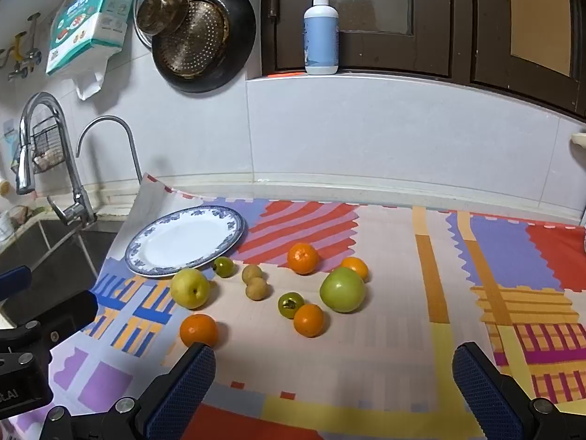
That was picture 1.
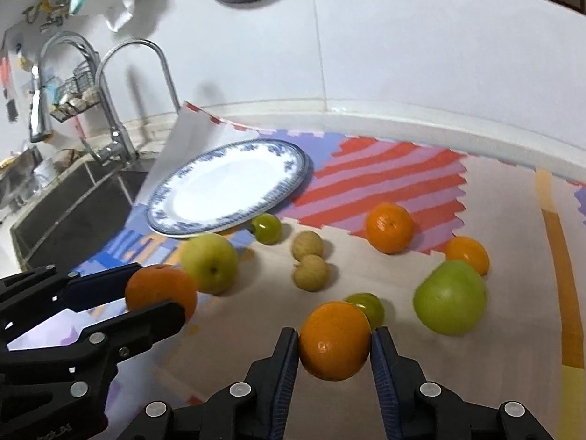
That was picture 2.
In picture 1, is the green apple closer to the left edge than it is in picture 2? yes
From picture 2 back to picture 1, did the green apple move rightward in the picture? no
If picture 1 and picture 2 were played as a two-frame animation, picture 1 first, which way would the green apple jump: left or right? right
